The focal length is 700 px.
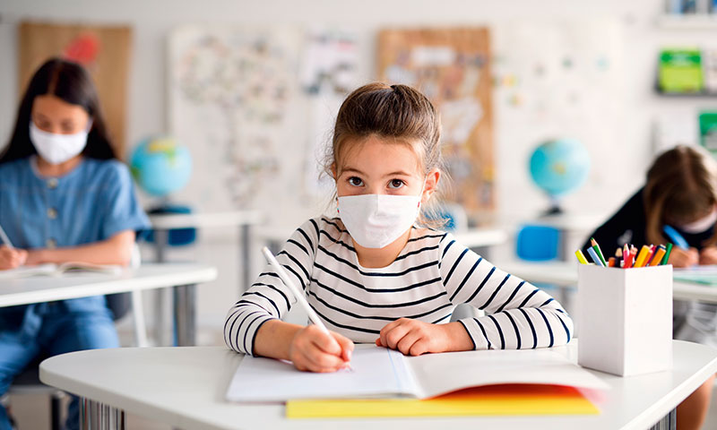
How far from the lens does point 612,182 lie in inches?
173

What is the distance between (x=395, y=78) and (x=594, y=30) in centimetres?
127

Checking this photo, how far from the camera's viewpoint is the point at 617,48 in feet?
14.3

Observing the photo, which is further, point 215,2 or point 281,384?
point 215,2

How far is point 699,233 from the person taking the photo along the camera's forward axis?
6.72 feet

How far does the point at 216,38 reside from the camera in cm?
452

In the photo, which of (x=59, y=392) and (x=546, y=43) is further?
(x=546, y=43)

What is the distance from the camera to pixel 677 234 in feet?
6.66

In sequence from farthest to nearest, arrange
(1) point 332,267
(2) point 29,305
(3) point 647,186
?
(3) point 647,186 > (2) point 29,305 > (1) point 332,267

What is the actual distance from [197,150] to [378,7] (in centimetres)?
149

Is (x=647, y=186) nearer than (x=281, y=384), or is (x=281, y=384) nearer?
(x=281, y=384)

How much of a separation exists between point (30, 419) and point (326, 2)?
3040 mm

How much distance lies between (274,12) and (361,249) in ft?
12.0

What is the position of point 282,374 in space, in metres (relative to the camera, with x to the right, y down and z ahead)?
(-0.09, 0.18, 0.81)

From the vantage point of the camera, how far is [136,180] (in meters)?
3.88

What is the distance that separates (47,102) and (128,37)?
273 centimetres

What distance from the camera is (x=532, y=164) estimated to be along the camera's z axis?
3.67 meters

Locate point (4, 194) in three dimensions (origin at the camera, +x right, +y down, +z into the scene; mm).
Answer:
(-1006, -57, 1989)

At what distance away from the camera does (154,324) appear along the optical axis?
4086 millimetres

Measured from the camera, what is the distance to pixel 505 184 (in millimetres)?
4445

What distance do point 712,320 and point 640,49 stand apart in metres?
2.86

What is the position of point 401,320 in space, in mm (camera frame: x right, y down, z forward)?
(60, 145, 963)

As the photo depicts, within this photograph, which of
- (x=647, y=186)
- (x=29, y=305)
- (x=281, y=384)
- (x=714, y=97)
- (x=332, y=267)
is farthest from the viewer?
(x=714, y=97)
